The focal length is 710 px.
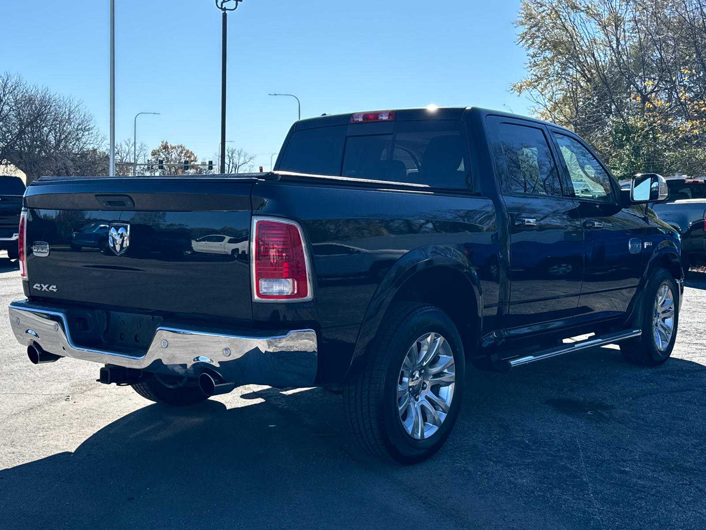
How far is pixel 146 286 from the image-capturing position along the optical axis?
3457 millimetres

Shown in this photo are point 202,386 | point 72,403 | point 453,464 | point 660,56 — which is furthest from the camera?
point 660,56

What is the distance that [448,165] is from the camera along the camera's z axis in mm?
4645

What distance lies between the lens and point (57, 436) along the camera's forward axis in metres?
4.15

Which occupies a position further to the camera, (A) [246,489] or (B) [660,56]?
(B) [660,56]

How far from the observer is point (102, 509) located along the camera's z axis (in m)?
3.19

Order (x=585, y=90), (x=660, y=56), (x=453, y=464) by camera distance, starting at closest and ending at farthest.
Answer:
1. (x=453, y=464)
2. (x=660, y=56)
3. (x=585, y=90)

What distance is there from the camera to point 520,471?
3732 millimetres

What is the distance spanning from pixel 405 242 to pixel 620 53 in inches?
1083

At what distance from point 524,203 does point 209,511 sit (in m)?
2.72

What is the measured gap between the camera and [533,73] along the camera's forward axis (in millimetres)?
34000

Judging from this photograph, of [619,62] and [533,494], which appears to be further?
[619,62]

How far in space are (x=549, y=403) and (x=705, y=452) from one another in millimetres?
1162

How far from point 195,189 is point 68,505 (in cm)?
154

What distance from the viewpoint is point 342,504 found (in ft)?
10.8

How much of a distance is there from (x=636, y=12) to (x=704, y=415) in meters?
25.1

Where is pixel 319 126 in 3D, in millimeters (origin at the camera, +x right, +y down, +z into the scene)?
(-256, -1047, 5398)

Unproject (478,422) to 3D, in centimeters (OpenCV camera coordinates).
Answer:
(81, 101, 460)

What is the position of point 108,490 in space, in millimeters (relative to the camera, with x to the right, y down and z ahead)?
(-1168, 1076, 3402)

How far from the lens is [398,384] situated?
3746 millimetres

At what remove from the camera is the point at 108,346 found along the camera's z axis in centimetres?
362

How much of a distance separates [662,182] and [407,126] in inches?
85.7
